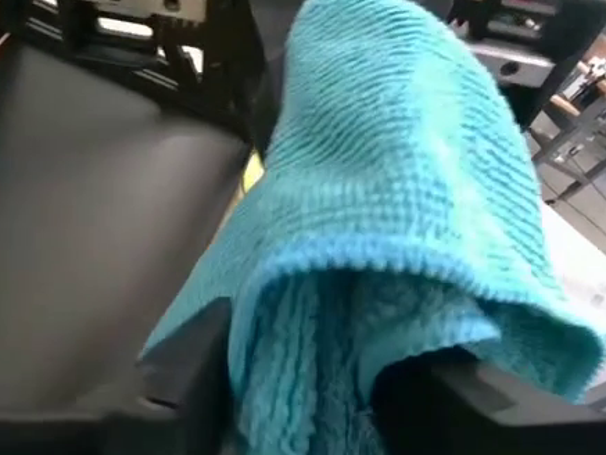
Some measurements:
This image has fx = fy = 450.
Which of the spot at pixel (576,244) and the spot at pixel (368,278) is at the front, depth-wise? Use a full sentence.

Out of the spot at pixel (576,244) and the spot at pixel (368,278), closest to the camera is the spot at pixel (368,278).

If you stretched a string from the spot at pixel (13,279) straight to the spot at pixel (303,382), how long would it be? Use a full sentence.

As the crow flies, the spot at pixel (13,279) to the spot at pixel (303,382) is 30.6 centimeters.

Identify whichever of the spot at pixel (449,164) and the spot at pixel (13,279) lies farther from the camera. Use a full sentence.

Of the spot at pixel (449,164) and the spot at pixel (13,279), the one farther from the camera is the spot at pixel (13,279).

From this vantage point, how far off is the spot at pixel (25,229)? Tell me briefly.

The spot at pixel (25,229) sits 33.6 centimeters from the camera.

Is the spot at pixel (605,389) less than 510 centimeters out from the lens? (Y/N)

Y.

